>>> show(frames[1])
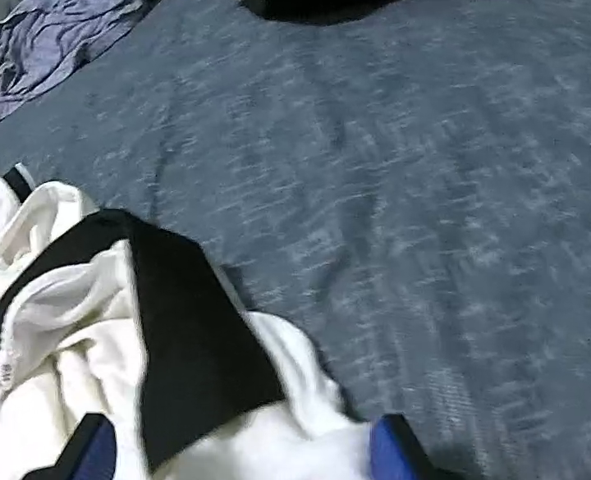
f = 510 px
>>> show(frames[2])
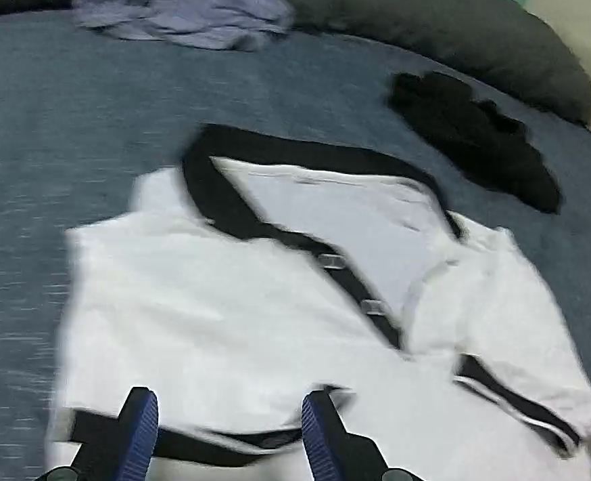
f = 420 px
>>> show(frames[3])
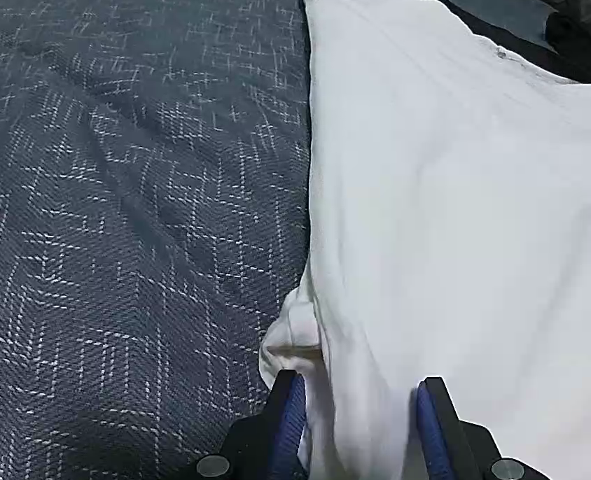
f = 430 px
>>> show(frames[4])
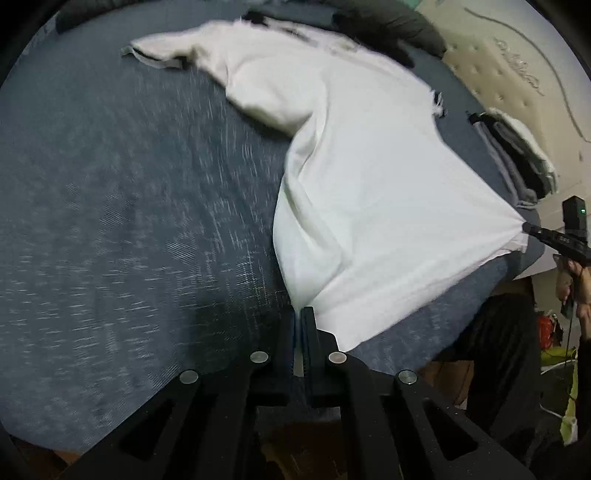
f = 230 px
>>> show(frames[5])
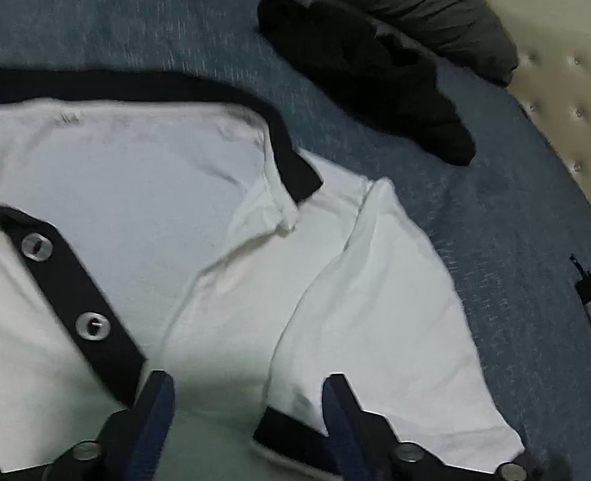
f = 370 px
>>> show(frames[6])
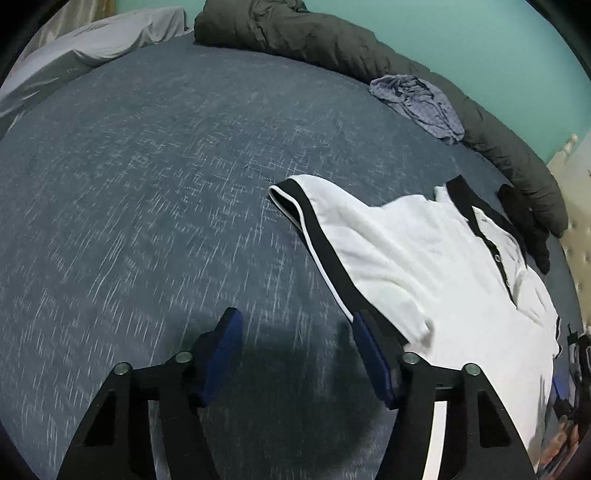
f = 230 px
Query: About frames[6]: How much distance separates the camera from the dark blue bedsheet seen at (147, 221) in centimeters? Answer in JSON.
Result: {"value_cm": 13.9}
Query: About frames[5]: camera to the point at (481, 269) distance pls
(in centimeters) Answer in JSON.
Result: {"value_cm": 31.7}
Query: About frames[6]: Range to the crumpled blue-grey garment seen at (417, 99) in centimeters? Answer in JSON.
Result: {"value_cm": 45.0}
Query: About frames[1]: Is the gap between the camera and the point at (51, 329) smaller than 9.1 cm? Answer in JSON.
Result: {"value": false}
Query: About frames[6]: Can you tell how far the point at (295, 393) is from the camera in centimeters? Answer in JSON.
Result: {"value_cm": 11.2}
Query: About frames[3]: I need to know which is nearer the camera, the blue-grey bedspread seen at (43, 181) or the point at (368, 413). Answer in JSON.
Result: {"value": "point at (368, 413)"}
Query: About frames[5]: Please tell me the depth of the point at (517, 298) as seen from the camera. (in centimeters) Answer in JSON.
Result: {"value_cm": 33.1}
